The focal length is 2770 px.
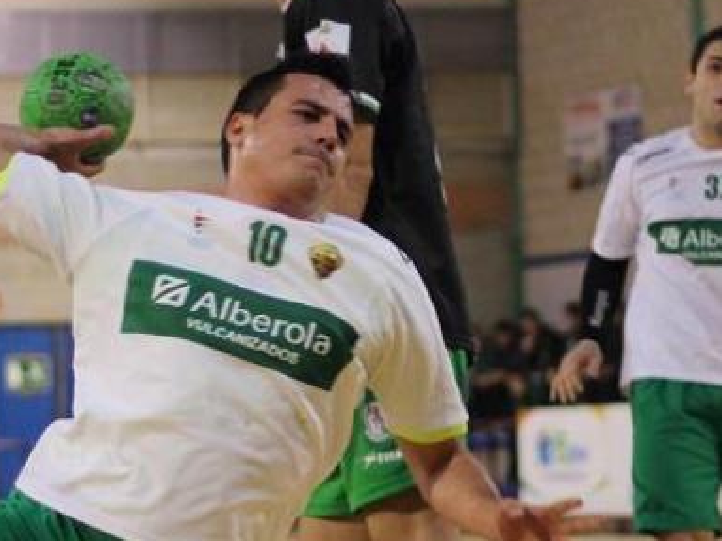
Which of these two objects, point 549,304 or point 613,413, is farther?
point 549,304

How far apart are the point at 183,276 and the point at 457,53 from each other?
2740cm

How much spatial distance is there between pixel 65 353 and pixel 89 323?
25.9 meters

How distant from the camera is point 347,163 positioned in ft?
21.2

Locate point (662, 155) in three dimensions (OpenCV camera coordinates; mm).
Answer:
(1007, -384, 9228)

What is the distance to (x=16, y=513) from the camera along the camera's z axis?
5164 mm

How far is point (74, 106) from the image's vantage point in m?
5.62

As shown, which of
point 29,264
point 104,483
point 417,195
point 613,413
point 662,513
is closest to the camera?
point 104,483

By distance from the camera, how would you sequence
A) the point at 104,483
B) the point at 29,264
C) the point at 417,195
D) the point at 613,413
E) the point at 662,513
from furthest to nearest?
the point at 29,264
the point at 613,413
the point at 662,513
the point at 417,195
the point at 104,483

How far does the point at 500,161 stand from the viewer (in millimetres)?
32569

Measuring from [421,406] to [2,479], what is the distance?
2551cm

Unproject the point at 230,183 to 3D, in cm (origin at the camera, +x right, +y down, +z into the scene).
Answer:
(-25, -17, 542)

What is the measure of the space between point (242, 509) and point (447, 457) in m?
0.46

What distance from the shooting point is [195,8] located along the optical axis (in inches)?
1241

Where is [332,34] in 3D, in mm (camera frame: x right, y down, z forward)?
(-66, -550, 6456)

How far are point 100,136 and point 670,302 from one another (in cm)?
394

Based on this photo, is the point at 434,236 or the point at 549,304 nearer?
the point at 434,236

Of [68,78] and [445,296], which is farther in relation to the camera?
[445,296]

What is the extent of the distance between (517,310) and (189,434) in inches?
1075

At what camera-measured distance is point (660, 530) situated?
8.67 meters

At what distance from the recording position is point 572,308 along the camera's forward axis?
28.6 meters

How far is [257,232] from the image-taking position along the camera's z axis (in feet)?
17.2

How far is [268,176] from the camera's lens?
17.6 ft
